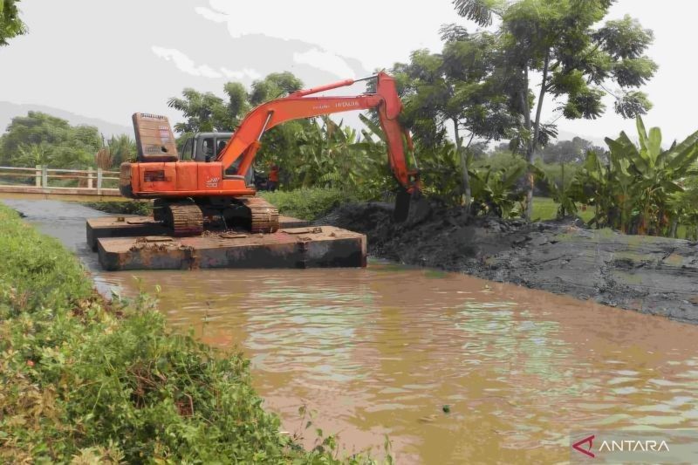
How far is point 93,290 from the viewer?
8773mm

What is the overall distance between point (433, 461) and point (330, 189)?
20.8 meters

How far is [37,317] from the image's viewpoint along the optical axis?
606cm

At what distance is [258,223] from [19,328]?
9504mm

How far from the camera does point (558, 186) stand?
16250 mm

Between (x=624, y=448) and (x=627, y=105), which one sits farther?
(x=627, y=105)

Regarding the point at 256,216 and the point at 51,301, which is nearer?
the point at 51,301

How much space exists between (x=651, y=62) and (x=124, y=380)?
14.6 m

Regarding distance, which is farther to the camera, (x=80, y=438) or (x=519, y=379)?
(x=519, y=379)

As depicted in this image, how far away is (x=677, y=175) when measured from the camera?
14375 mm

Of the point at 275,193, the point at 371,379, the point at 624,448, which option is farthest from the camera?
the point at 275,193

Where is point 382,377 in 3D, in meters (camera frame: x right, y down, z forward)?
(0.30, 1.29, 6.39)

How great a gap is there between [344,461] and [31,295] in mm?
4323

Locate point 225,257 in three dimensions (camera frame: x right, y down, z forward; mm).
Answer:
(-2293, 470, 13352)

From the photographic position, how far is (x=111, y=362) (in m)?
4.55

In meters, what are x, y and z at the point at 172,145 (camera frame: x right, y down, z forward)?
(-3.74, -1.85, 15.23)

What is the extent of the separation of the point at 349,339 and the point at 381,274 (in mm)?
5873

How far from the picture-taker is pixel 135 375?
4383 mm

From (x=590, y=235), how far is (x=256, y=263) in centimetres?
617

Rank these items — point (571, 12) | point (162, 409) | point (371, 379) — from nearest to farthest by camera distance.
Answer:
point (162, 409), point (371, 379), point (571, 12)

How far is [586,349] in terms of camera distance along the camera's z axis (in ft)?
25.2

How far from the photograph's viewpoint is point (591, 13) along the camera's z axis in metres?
14.7

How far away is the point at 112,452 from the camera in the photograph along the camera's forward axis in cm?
371
